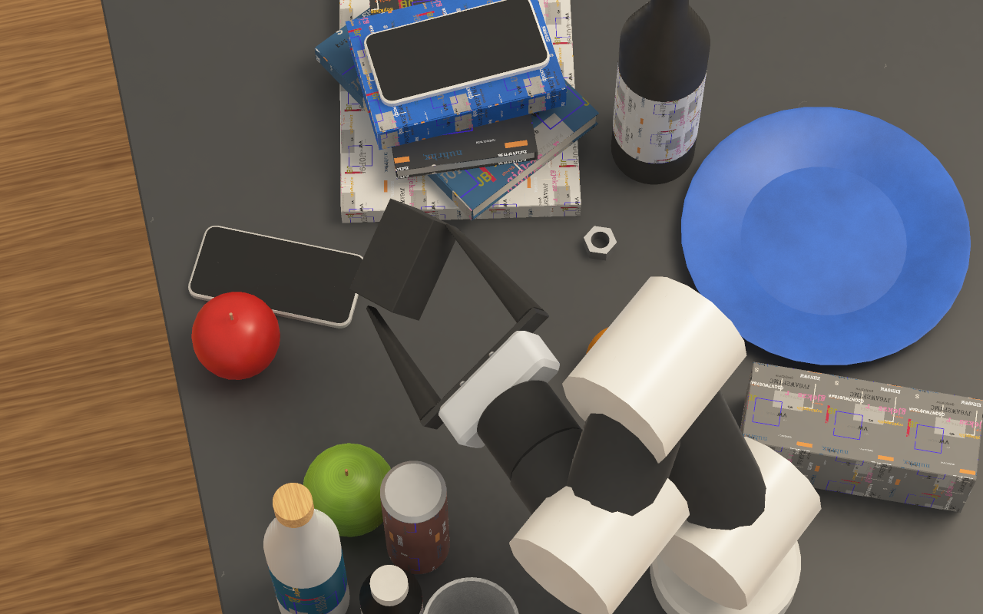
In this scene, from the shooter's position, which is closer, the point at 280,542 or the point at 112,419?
the point at 280,542

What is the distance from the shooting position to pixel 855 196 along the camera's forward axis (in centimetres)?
221.0

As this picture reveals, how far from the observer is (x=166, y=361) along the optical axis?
283.5 centimetres

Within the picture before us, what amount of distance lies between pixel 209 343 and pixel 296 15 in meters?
0.371

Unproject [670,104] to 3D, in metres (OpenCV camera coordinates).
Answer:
(0.152, -0.171, 2.089)

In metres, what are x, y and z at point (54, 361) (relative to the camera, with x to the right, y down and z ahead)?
(-0.503, 0.062, 2.835)

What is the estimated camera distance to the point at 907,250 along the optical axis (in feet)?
7.174

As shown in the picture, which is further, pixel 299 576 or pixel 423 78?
pixel 423 78

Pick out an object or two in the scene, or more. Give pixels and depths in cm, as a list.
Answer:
- nut (600, 235): 219.2 cm
- plate (825, 235): 219.4 cm

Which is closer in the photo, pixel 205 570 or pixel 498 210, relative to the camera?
pixel 498 210

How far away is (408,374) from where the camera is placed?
6.448ft

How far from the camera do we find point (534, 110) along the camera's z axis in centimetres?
218.0

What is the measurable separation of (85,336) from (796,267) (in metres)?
0.998

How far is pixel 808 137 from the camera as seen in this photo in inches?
87.65

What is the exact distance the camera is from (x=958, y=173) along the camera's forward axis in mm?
2224

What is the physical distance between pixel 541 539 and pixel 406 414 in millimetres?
341

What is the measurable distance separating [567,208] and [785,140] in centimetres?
20.9

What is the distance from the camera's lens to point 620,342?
5.860ft
